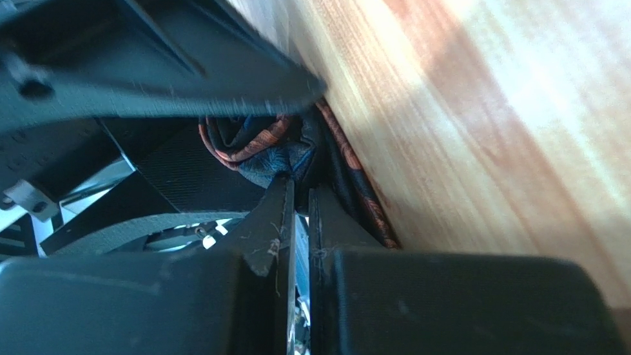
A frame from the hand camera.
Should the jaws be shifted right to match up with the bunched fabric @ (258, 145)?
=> No
